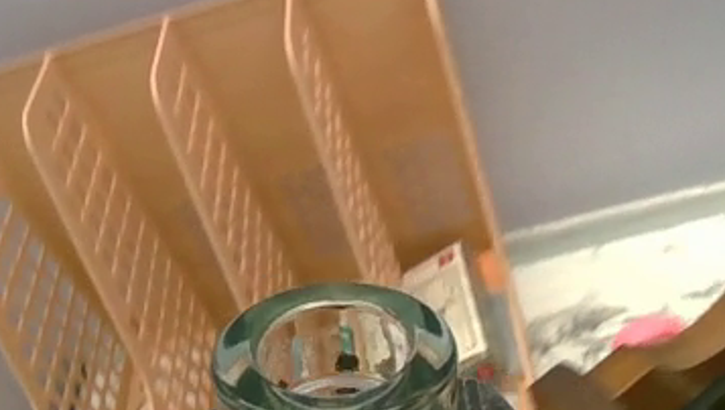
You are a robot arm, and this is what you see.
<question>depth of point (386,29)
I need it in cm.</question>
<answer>56.4 cm</answer>
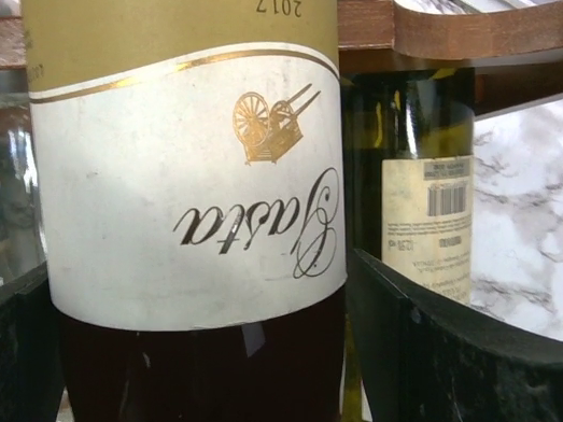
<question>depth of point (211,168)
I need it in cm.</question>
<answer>8.4 cm</answer>
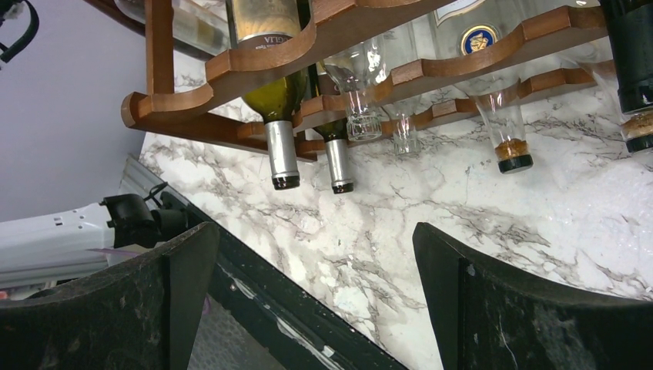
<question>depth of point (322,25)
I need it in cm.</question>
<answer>18.4 cm</answer>
